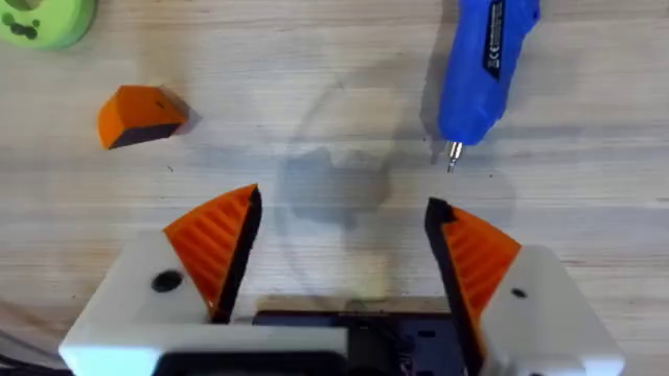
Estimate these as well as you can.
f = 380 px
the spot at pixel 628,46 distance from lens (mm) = 288
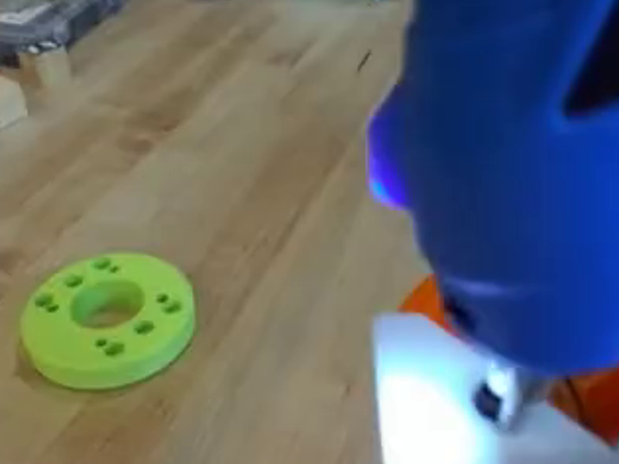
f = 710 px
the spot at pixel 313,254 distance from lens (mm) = 447
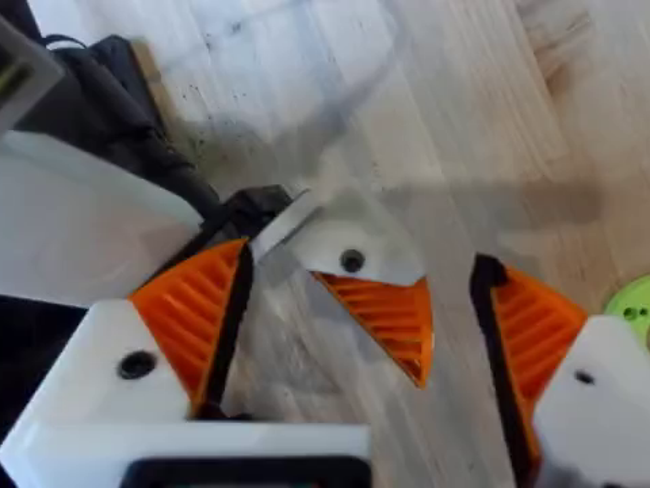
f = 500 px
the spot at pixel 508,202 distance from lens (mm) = 367
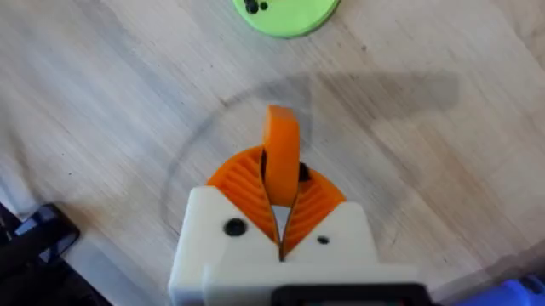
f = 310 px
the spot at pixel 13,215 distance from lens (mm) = 311
